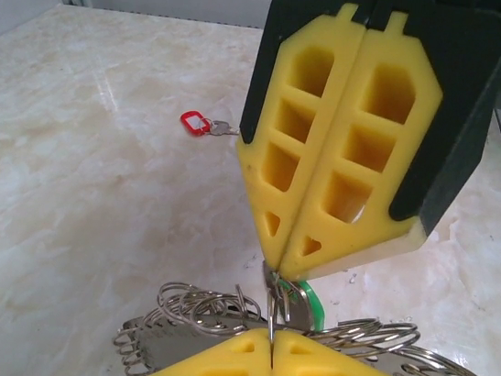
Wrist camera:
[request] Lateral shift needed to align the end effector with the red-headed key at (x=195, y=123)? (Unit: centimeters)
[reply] 8.4 to the left
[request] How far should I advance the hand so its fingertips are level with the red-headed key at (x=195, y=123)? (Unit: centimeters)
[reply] 32.7
